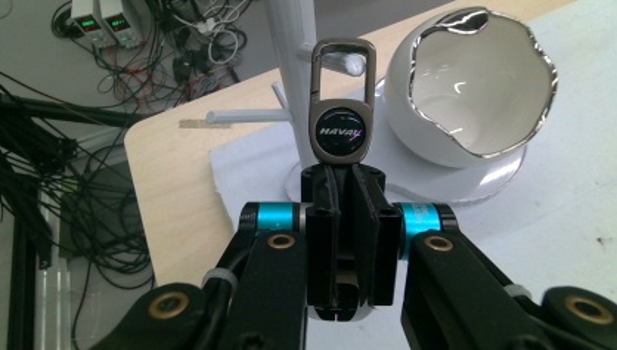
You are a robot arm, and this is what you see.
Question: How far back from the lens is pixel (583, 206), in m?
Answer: 0.300 m

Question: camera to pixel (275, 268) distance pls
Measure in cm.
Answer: 6.3 cm

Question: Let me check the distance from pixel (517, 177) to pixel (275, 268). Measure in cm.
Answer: 33.1 cm

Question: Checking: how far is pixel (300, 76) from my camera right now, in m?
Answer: 0.177 m

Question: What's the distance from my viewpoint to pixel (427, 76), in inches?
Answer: 12.3 in

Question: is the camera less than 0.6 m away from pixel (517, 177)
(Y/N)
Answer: Y

